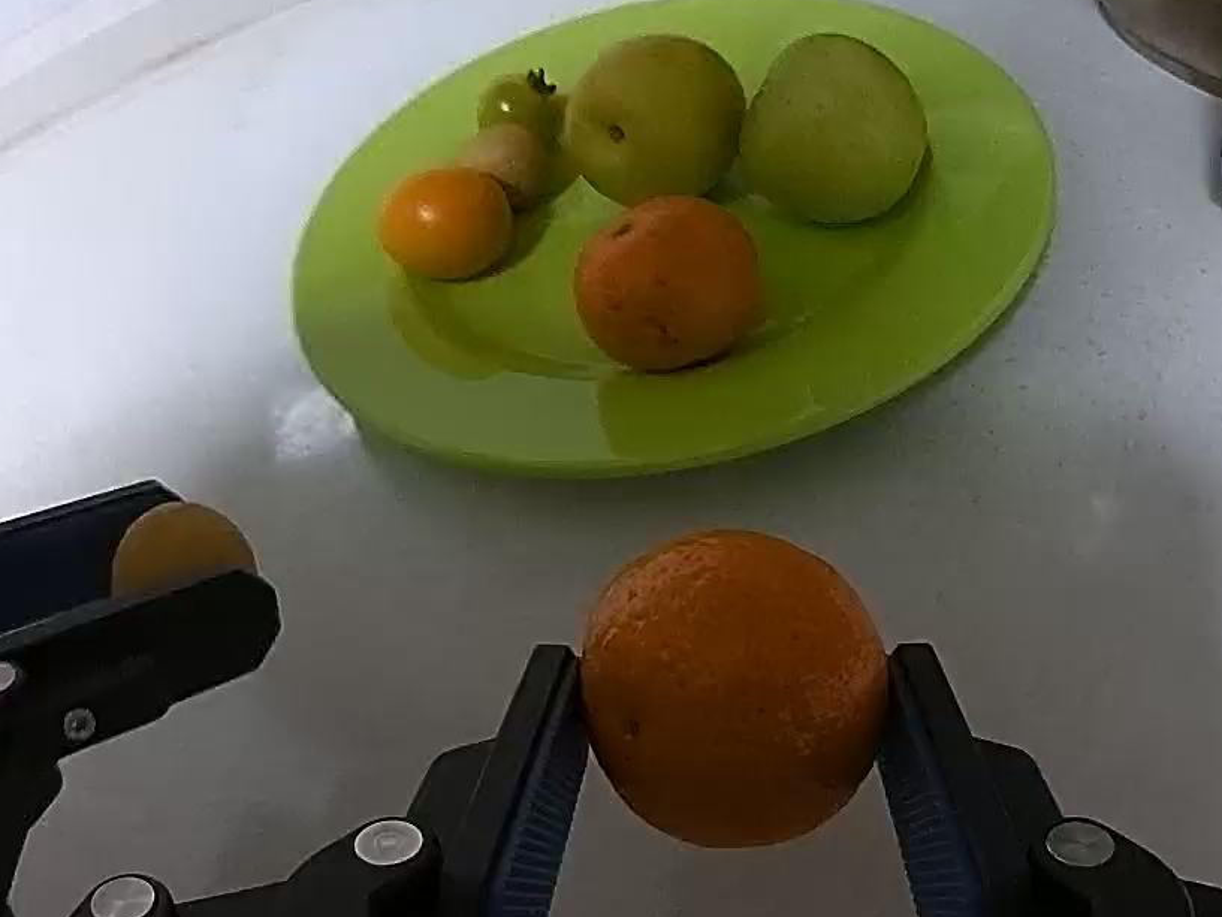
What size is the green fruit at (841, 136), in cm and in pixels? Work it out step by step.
Actual size ~ 4.5 cm
Endpoints: (760, 90), (916, 178)
Apparent size = sqrt((916 - 760)**2 + (178 - 90)**2) = 179 px
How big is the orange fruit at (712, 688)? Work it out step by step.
Actual size ~ 3.6 cm
Endpoints: (582, 688), (886, 688)
Apparent size = 886 - 582 = 304 px
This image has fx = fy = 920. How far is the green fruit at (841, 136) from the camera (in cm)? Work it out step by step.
Depth = focal length * actual size / apparent size = 920 * 4.5 / 179 = 23.1 cm
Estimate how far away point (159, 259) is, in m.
0.303
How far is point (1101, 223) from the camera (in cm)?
24.3
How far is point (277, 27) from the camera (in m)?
0.441
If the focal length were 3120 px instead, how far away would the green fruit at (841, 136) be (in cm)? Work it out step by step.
Depth = focal length * actual size / apparent size = 3120 * 4.5 / 179 = 78.4 cm
